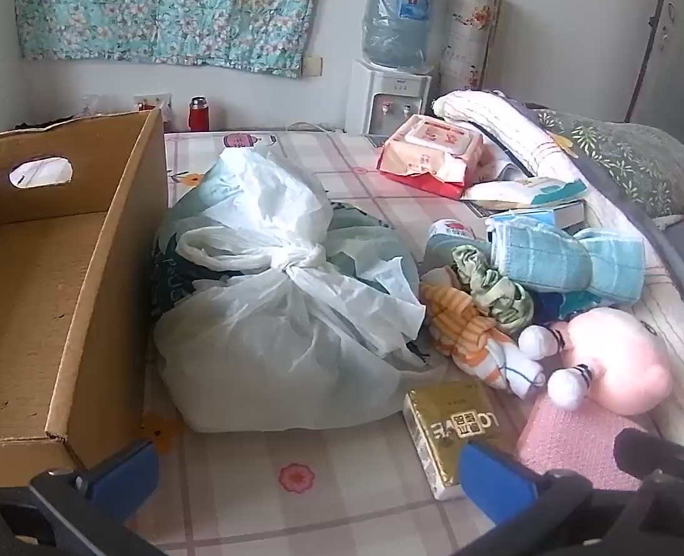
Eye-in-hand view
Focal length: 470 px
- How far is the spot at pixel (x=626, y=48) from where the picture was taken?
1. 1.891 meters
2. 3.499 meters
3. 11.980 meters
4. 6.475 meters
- 1.
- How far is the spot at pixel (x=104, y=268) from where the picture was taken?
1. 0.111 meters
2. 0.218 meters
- 2.
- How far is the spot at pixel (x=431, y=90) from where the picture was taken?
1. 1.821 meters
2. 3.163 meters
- 1.
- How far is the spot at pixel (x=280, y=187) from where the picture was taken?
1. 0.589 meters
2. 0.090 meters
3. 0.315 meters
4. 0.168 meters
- 3.
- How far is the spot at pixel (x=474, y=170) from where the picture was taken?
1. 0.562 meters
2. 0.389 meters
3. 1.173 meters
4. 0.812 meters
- 1.
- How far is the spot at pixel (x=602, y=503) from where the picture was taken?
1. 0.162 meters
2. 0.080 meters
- 2.
